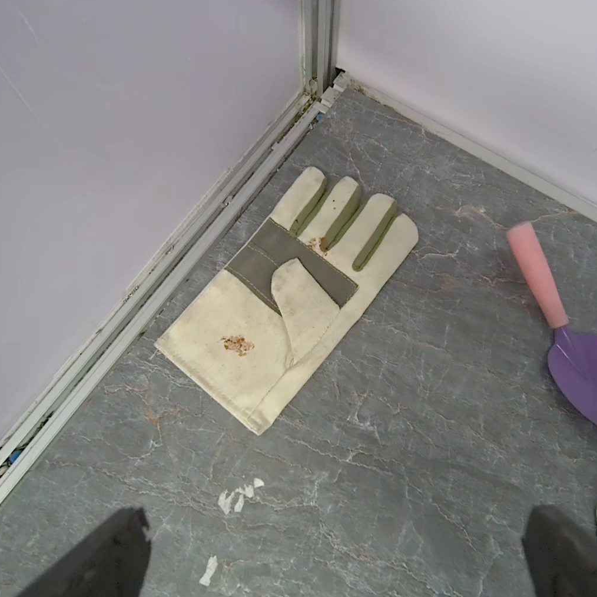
To line up with the cream work glove at (281, 305), the gripper must shift left.
The gripper's remaining advance to be level with the pink handle at (520, 236) is 31.6 cm.
The fingertips would come level with the cream work glove at (281, 305) after a forward move of 27.9 cm.
To reach the pink handle at (520, 236), the hand has to go right.
